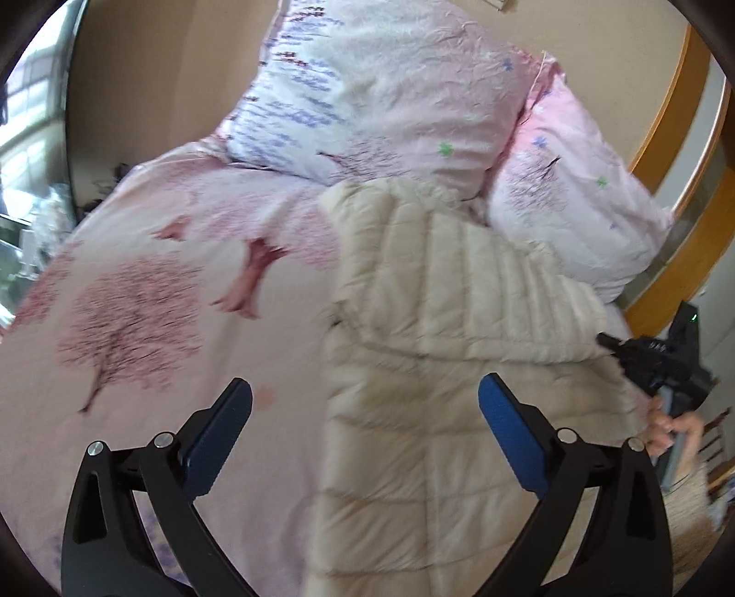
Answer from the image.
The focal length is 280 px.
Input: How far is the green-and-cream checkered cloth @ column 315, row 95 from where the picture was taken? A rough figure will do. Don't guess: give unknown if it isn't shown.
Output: unknown
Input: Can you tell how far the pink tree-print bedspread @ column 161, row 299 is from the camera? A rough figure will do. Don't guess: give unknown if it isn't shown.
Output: It's roughly 17 centimeters from the lens.
